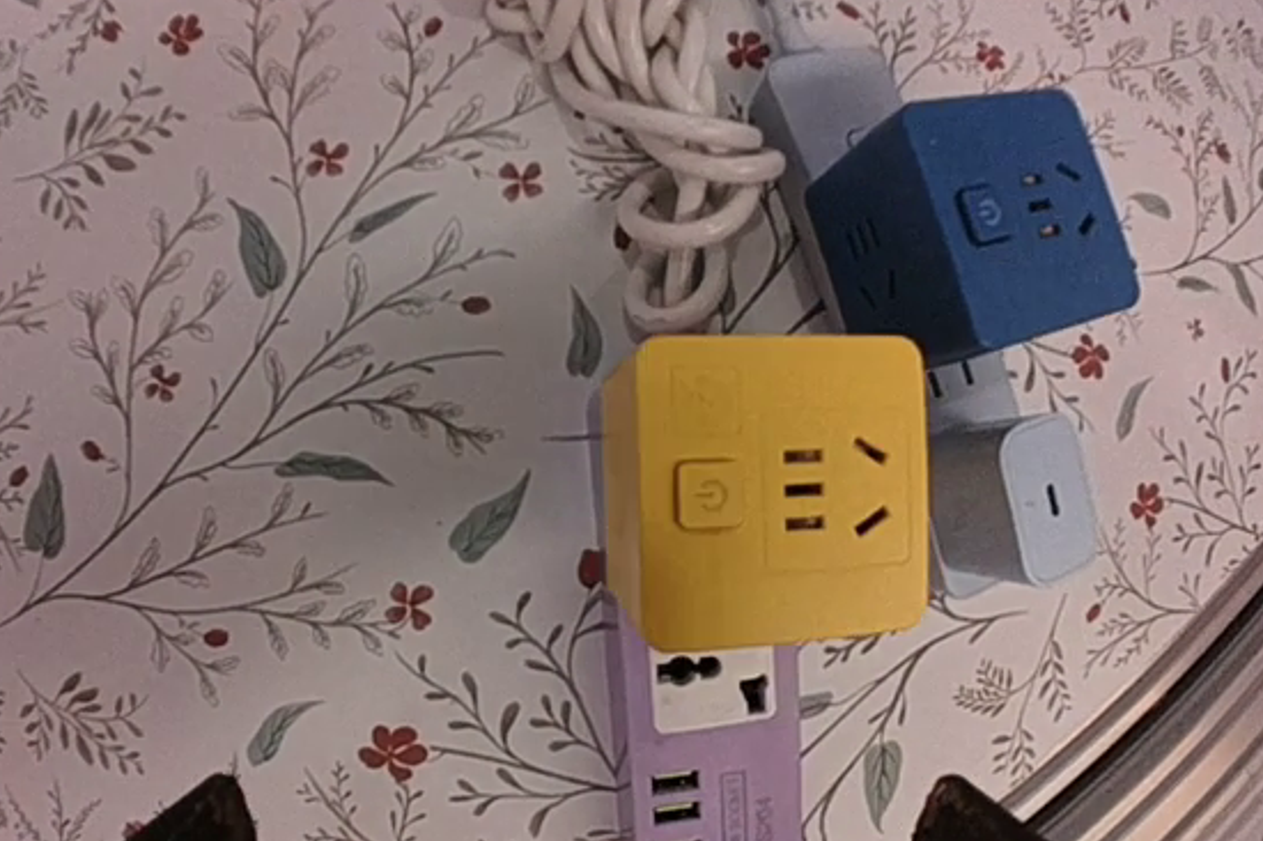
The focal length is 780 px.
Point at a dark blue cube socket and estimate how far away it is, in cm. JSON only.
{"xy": [970, 235], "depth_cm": 15.3}
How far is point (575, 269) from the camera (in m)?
0.233
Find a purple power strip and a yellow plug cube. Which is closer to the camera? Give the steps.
Purple power strip: at (710, 798), depth ≈ 19.7 cm
Yellow plug cube: at (765, 456), depth ≈ 14.2 cm
Comparison: 14.2 < 19.7
Answer: yellow plug cube
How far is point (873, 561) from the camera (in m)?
0.143
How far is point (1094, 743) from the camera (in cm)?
24.6
